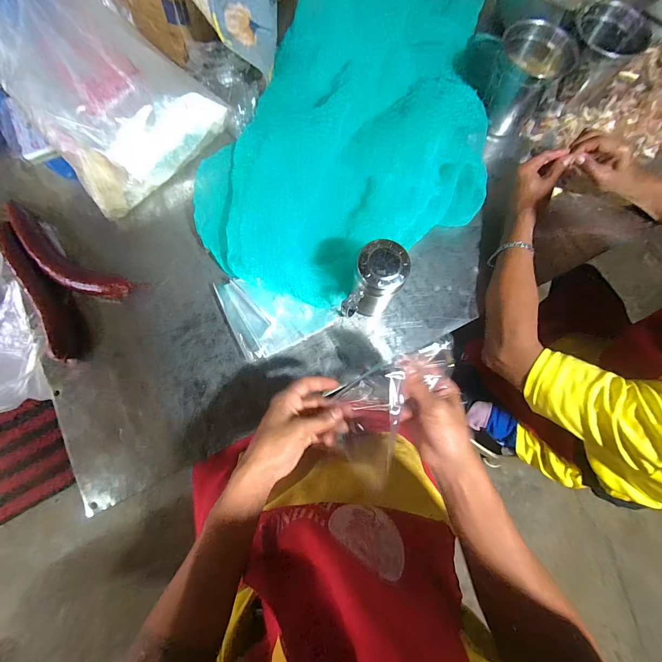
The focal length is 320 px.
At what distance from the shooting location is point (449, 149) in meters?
0.54

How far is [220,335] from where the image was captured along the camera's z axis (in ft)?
1.80

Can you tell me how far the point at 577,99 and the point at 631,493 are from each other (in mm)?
781

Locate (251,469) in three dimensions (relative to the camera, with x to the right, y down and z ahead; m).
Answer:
(-0.087, 0.152, 0.347)

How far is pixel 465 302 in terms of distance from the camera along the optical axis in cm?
57.5

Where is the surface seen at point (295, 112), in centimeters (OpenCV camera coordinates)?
(-6.8, -41.2, 59.4)

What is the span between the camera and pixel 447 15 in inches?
26.59

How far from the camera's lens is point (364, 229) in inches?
21.28

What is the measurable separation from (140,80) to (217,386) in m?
0.52

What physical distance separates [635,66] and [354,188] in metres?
0.72

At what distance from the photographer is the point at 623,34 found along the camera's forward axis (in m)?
0.57

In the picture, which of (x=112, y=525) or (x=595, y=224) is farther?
(x=112, y=525)

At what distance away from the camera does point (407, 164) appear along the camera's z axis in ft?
1.82

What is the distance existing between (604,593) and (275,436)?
1583 mm

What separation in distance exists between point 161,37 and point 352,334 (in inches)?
28.08

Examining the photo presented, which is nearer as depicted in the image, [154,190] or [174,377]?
[174,377]

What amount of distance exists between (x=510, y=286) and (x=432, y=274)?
0.13 m

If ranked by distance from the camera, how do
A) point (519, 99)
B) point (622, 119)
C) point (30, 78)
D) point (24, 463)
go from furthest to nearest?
1. point (24, 463)
2. point (622, 119)
3. point (519, 99)
4. point (30, 78)

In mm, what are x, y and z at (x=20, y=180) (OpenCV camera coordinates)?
(-602, -293, 614)

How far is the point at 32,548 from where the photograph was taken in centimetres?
114.7

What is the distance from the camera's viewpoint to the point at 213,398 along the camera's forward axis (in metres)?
0.52

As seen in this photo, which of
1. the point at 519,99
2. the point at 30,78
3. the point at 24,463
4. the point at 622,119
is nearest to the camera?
the point at 30,78

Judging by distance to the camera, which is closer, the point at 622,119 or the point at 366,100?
the point at 366,100
